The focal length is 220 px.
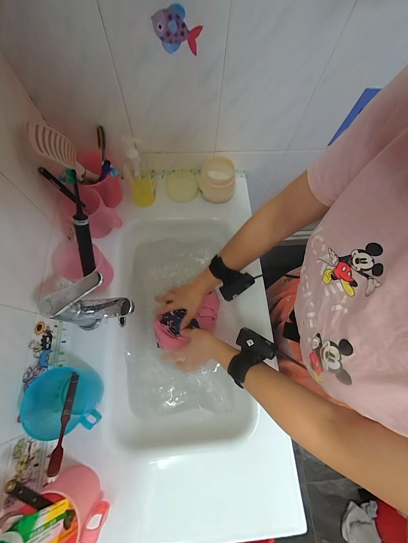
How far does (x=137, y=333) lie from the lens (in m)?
0.544

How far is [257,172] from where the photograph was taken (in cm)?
64.9

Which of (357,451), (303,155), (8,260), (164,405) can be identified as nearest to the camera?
(357,451)

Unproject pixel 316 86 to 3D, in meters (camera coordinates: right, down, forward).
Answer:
(0.234, -0.386, 0.458)

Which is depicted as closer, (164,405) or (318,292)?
(318,292)

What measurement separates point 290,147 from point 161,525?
0.838 metres

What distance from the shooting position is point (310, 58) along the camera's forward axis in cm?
41.2

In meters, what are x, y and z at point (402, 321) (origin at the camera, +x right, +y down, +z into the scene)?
(0.166, 0.041, 0.183)

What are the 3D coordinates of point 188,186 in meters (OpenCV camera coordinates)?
(-0.047, -0.256, 0.661)

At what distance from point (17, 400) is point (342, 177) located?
1.861 ft

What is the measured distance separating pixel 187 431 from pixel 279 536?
0.221 metres

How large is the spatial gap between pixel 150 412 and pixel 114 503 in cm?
14.2

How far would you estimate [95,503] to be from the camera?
371 mm

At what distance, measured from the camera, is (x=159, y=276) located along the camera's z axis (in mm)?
600

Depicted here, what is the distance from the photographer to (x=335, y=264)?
0.800 feet

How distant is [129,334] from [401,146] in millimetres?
557

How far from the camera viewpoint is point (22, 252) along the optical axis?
16.11 inches

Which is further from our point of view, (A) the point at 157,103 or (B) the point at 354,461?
(A) the point at 157,103

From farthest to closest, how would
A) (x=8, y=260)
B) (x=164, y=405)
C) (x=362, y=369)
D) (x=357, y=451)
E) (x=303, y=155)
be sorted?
(x=303, y=155) → (x=164, y=405) → (x=8, y=260) → (x=357, y=451) → (x=362, y=369)

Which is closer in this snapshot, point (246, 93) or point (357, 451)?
point (357, 451)

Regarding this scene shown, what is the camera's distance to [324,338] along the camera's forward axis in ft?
0.836

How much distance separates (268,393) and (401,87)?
37.6 cm

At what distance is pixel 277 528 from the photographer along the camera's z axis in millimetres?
389
